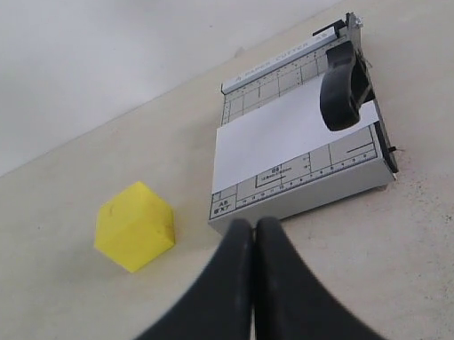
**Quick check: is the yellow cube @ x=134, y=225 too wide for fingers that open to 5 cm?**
Yes

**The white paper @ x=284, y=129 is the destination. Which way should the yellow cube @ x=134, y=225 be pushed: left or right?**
Right

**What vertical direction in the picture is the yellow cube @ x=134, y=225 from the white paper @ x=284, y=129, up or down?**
Down

